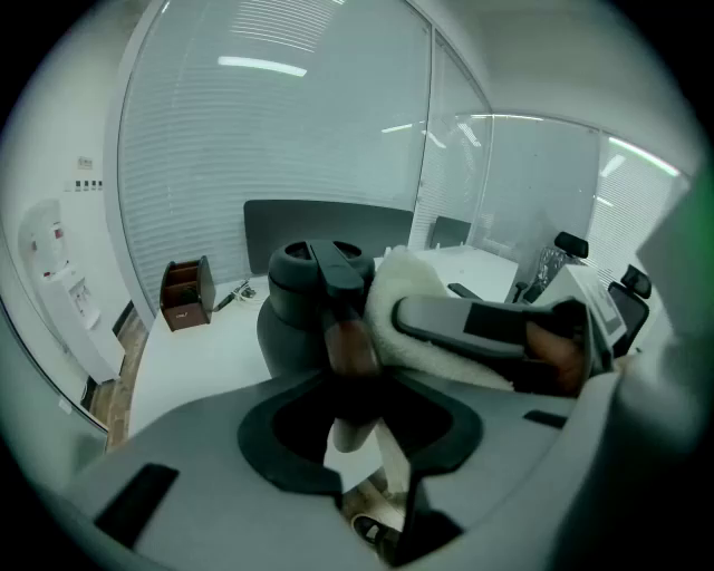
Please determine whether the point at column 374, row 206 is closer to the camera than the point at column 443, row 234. Yes.
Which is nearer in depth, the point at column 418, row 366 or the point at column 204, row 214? The point at column 418, row 366.
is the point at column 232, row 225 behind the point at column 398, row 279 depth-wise Yes.
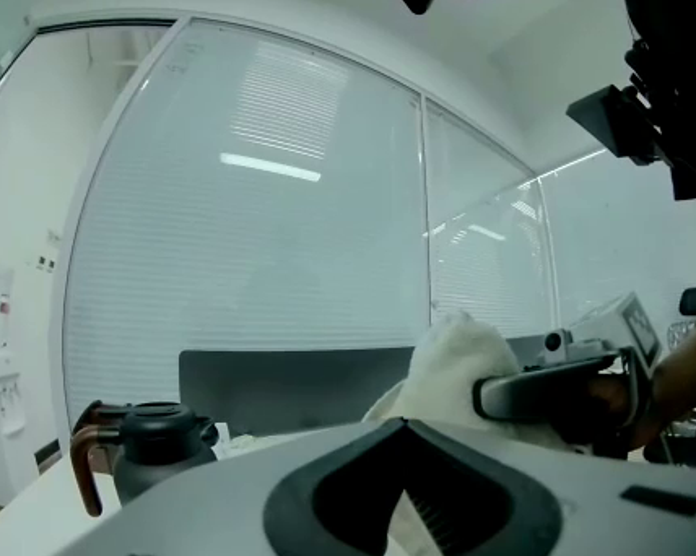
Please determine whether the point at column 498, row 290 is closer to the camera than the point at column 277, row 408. No.
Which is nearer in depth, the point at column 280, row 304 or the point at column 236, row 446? The point at column 236, row 446.
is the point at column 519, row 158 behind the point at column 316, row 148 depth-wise Yes.
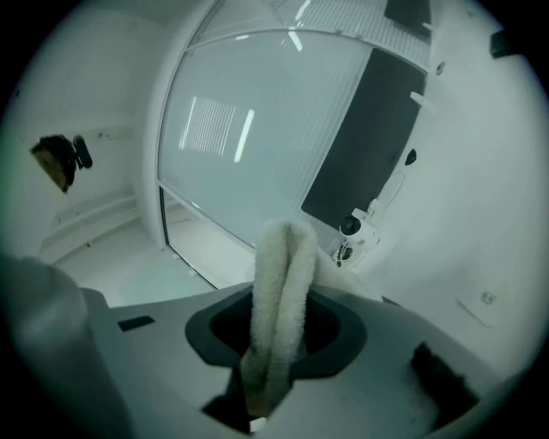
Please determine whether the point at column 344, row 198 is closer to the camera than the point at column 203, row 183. Yes.
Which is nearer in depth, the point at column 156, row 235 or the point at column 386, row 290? The point at column 386, row 290.
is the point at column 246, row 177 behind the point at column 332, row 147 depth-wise Yes.
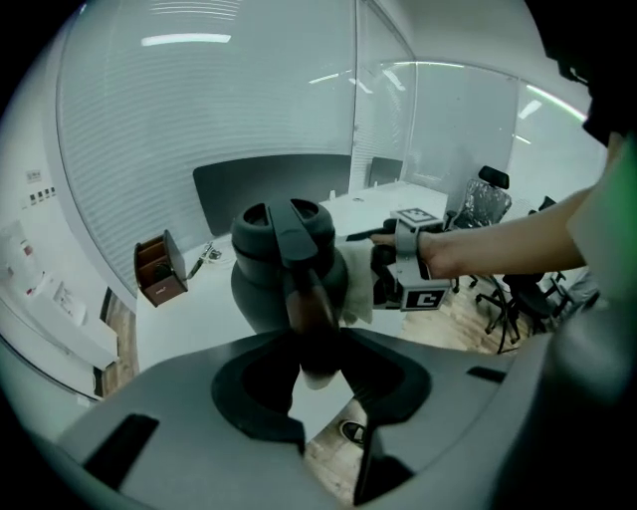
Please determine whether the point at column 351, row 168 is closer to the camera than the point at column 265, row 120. No.
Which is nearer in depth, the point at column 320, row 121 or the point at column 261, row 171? The point at column 261, row 171.
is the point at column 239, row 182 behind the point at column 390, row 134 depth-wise No.
